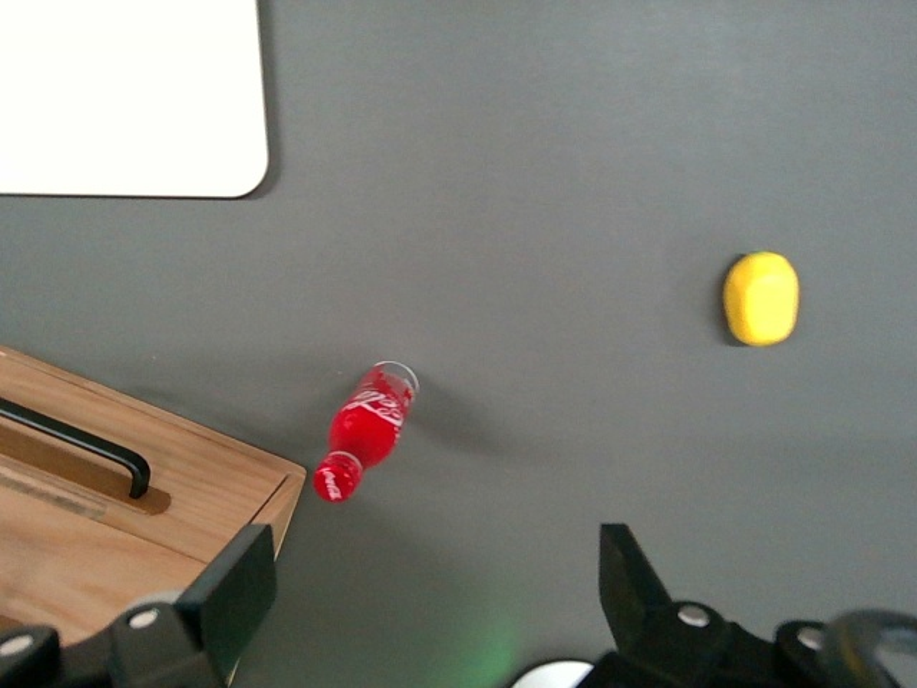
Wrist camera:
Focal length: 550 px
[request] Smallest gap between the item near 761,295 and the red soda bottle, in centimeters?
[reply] 28.0 centimeters.
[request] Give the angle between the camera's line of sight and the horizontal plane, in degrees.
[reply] 74 degrees.
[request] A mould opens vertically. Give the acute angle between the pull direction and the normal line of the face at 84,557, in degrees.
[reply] 81 degrees.
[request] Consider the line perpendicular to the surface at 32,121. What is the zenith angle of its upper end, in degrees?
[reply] 1 degree.
